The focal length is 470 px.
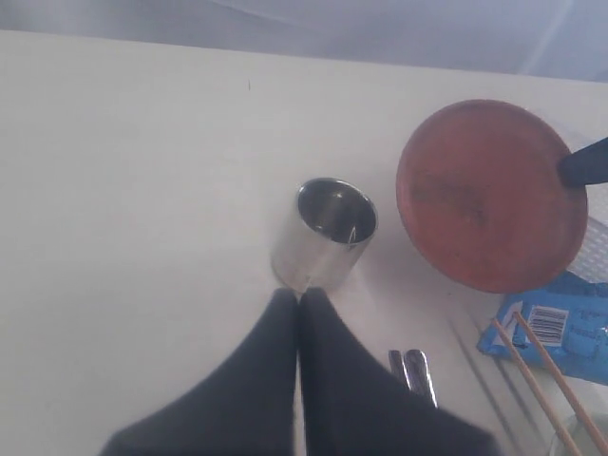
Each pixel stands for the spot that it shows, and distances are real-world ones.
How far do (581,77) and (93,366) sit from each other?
51.53 inches

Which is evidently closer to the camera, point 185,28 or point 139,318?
point 139,318

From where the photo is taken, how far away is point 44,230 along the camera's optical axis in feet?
1.253

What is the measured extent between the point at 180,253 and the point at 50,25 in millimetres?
491

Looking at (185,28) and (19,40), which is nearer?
(19,40)

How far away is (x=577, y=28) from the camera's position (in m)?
1.080

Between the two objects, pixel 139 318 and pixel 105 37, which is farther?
pixel 105 37

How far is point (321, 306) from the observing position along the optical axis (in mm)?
105

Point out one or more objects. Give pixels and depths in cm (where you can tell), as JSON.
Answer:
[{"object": "steel cup", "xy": [325, 234]}, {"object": "plate", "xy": [489, 195], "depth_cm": 36.7}]

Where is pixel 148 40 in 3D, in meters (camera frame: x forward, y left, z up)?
(0.751, 0.244, 0.266)

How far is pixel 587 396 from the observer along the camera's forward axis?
16.02 inches

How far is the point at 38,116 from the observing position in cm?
47.1

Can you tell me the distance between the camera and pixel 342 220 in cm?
38.1

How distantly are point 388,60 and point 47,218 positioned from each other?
77.1cm

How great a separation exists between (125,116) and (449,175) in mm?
341

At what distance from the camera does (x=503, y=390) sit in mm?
385

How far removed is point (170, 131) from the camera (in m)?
0.505

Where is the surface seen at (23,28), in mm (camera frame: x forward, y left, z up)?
(676, 399, 257)
